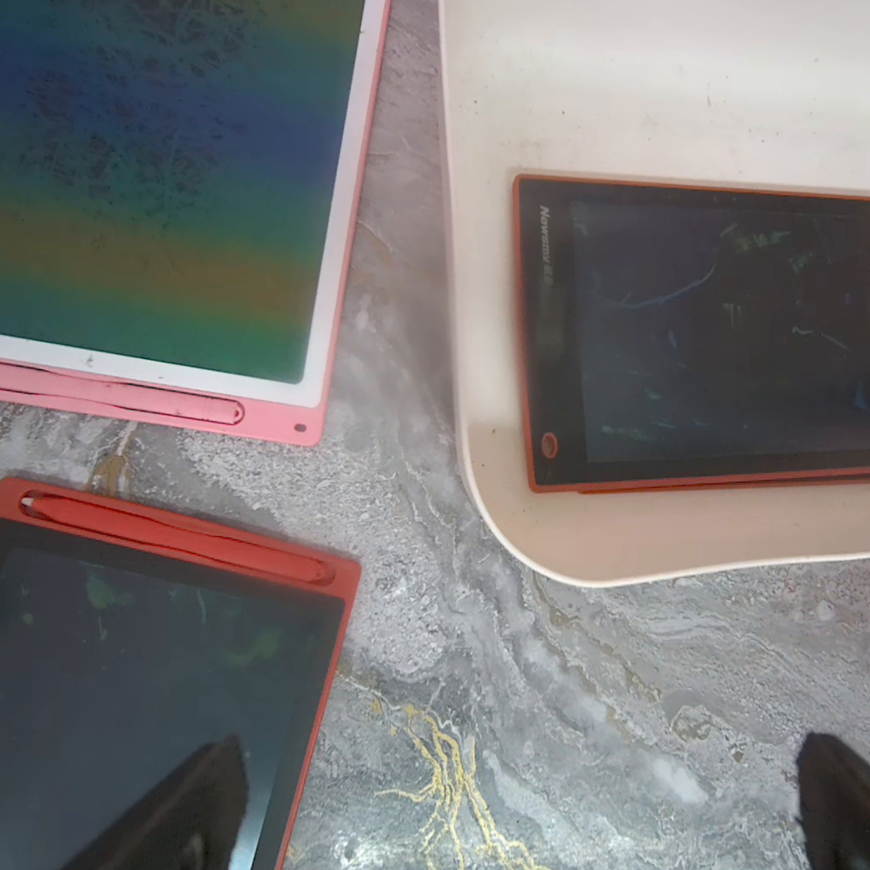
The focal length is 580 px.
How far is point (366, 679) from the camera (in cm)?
25.5
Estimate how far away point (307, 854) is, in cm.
24.4
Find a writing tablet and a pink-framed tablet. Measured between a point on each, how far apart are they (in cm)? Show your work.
Writing tablet: pixel (719, 342), depth ≈ 29.9 cm
Pink-framed tablet: pixel (89, 248), depth ≈ 24.1 cm
Difference in the image plane ≈ 28.3 cm
Depth difference = 29.9 − 24.1 = 5.8 cm
Distance = √(difference in the image plane² + depth difference²) = √(28.3² + 5.8²) = 28.9 cm
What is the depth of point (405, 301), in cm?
27.5
